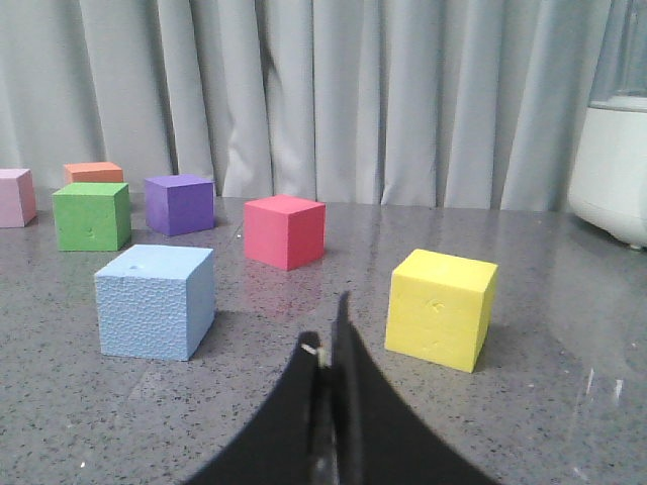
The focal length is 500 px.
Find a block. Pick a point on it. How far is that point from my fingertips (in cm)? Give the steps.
Where the fingertips would meet: at (333, 367), depth ≈ 11.7 cm
Block: at (441, 298), depth ≈ 33.0 cm
Ahead = object depth − fingertip depth = 33.0 − 11.7 = 21.3 cm
Right of the fingertips ≈ 7.7 cm
Down from the fingertips ≈ 1.3 cm
Total distance = √(ahead² + right² + down²) = √(21.3² + 7.7² + 1.3²) = 22.7 cm
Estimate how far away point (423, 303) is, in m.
0.34
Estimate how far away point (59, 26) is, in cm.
73.0
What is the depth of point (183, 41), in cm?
72.2
